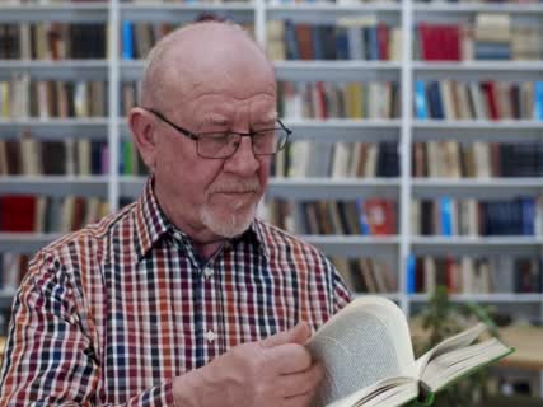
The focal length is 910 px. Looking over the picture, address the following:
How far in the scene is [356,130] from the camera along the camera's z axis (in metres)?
6.04

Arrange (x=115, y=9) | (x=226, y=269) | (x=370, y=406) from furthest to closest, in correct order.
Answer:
(x=115, y=9), (x=226, y=269), (x=370, y=406)

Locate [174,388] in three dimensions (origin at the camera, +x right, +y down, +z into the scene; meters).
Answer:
(-0.12, 0.22, 1.10)

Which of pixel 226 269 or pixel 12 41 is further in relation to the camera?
pixel 12 41

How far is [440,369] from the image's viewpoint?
1.02 metres

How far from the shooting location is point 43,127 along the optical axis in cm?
600

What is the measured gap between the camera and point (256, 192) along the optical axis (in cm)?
137

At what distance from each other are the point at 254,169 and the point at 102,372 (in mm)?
365

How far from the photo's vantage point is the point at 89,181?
569 centimetres

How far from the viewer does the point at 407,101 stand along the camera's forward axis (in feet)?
18.5

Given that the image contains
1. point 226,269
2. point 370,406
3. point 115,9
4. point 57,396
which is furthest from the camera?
point 115,9

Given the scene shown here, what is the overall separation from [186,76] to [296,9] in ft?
15.1

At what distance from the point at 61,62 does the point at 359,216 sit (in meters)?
2.09

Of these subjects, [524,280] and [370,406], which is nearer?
[370,406]

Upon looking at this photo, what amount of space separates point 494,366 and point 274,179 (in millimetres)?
1971

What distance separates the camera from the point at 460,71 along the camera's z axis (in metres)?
5.91

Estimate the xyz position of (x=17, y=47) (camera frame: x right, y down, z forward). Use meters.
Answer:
(-1.60, -0.98, 5.70)

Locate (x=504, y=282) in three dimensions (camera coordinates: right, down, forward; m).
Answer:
(1.45, 0.50, 5.76)

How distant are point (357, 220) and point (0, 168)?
89.5 inches

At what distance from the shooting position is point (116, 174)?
5672 millimetres

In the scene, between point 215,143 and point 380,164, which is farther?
point 380,164

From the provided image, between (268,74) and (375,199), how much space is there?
4.59 meters

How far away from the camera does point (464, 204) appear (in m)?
5.74
